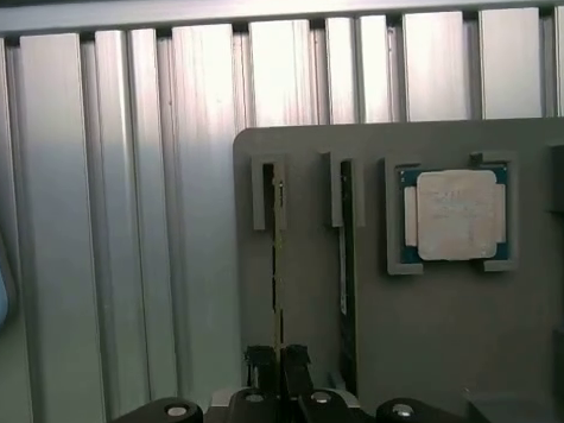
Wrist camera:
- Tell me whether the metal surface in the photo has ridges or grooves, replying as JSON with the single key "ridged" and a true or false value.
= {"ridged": true}
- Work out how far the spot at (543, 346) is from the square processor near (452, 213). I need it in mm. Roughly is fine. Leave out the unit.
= 88
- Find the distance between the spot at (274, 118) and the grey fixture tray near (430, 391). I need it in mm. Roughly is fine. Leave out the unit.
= 162
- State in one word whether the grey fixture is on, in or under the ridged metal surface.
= on
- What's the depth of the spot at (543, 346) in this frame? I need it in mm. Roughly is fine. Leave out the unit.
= 249
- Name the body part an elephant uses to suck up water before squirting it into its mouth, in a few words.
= Its trunk
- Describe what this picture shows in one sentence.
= A dark gripper reaches toward a grey fixture holding two thin upright boards and a square computer chip, on a ridged metal surface.
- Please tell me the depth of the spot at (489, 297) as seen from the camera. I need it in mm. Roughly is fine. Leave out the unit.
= 245
